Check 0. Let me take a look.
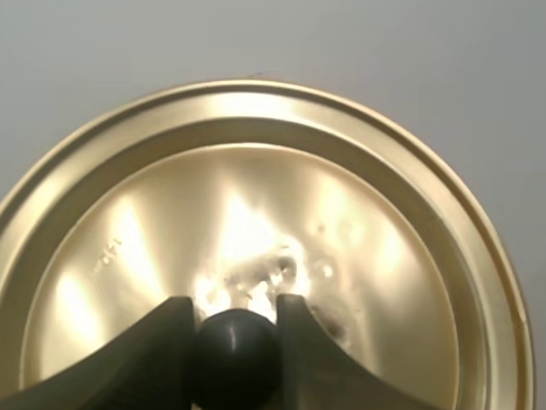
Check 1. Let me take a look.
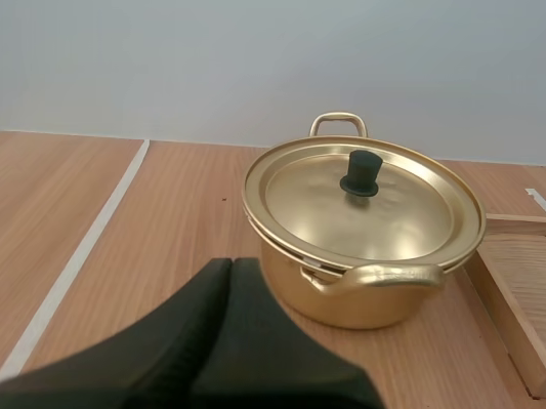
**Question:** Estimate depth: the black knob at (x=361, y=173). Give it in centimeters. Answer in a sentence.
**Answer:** It's roughly 27.6 centimetres from the lens.

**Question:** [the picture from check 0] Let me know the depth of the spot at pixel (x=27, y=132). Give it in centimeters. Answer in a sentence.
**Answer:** It's about 30.8 centimetres away.

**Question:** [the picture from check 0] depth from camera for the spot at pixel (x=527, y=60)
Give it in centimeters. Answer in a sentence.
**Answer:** That's 28.8 centimetres.

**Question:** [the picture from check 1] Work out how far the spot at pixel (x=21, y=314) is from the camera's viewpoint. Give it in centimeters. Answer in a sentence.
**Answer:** The spot at pixel (x=21, y=314) sits about 27.6 centimetres away.

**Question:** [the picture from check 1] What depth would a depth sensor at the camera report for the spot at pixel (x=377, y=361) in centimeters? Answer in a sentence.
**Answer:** Its depth is about 26.2 centimetres.

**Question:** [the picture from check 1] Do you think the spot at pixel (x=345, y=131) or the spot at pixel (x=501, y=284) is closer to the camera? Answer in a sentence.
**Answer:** That would be the spot at pixel (x=501, y=284).

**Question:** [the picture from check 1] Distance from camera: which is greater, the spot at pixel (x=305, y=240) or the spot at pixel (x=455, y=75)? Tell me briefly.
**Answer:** Farther: the spot at pixel (x=455, y=75)

